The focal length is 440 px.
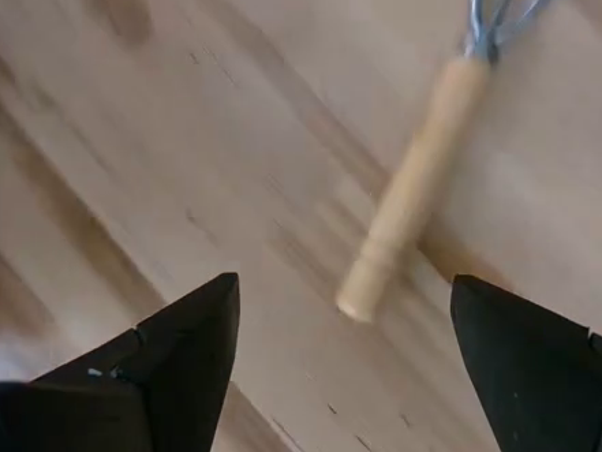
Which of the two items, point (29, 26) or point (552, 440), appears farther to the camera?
point (29, 26)

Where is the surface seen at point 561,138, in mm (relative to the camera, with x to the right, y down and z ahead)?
(93, -31, 155)

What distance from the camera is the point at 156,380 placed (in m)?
0.062

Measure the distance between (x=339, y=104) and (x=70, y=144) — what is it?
0.367ft

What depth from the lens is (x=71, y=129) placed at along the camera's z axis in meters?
0.183

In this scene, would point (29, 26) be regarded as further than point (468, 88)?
Yes

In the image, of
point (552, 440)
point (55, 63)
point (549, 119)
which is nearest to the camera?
point (552, 440)

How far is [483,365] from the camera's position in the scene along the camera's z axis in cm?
9.0

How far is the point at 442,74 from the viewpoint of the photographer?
0.527ft

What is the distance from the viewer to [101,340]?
18.4 centimetres

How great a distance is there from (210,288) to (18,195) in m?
0.138

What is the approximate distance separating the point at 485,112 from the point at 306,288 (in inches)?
3.64

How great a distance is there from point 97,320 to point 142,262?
32 millimetres

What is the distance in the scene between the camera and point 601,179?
153mm

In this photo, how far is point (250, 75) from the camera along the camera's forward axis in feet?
0.562

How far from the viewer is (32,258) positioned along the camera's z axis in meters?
0.188

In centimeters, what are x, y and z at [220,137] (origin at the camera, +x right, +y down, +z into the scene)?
(-3.1, -3.5, 17.4)

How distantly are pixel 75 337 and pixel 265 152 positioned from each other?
0.111 meters

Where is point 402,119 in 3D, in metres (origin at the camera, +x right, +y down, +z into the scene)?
(0.037, -0.039, 0.163)

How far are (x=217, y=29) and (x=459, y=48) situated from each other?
9.2cm

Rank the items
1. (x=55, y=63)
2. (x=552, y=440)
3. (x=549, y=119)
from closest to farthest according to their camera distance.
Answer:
(x=552, y=440), (x=549, y=119), (x=55, y=63)

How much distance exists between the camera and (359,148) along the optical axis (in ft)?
0.544

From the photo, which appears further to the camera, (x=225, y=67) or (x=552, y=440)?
(x=225, y=67)
